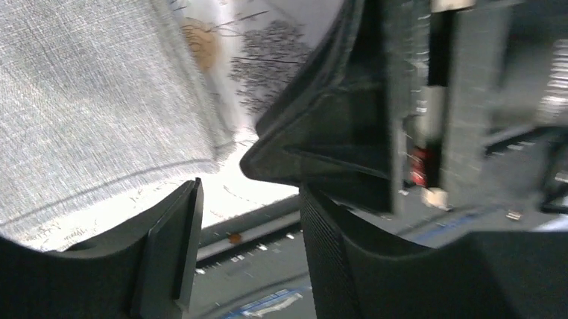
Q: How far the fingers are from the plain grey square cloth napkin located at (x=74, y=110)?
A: 0.099 m.
